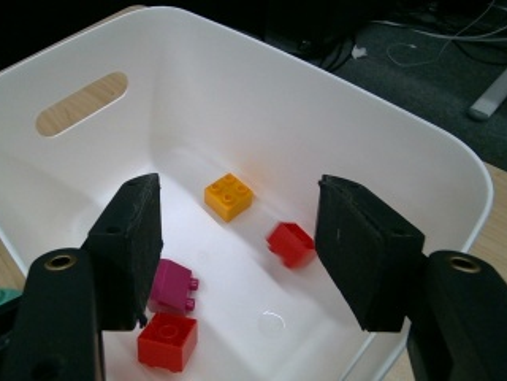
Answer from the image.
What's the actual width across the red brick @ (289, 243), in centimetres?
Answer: 3.7 centimetres
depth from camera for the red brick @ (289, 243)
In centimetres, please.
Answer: 27.0 centimetres
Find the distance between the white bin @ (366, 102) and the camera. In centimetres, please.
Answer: 18.6 centimetres
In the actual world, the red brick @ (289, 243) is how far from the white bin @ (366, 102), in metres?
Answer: 0.125 metres
